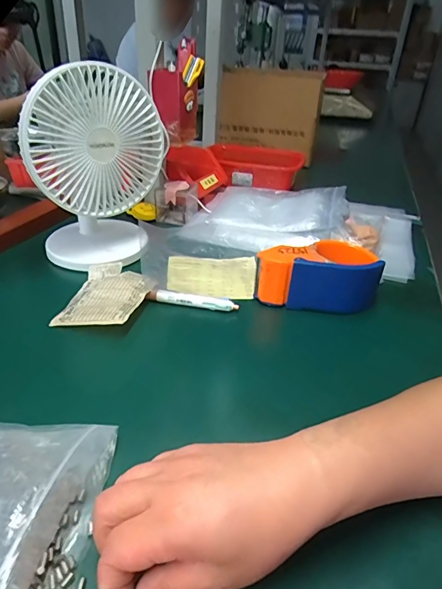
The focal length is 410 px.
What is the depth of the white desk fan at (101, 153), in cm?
51.0
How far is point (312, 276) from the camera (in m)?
0.451
